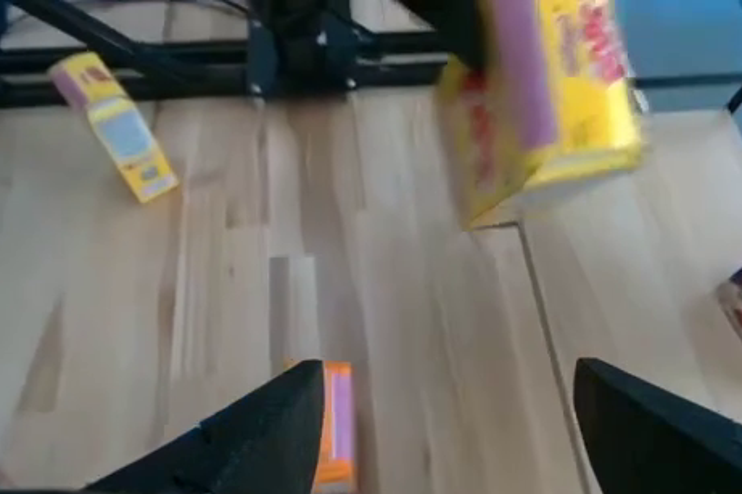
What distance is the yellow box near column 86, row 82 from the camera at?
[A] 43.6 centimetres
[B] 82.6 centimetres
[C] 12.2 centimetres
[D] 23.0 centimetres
[A] 43.6 centimetres

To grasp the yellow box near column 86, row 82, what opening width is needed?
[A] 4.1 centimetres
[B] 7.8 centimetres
[A] 4.1 centimetres

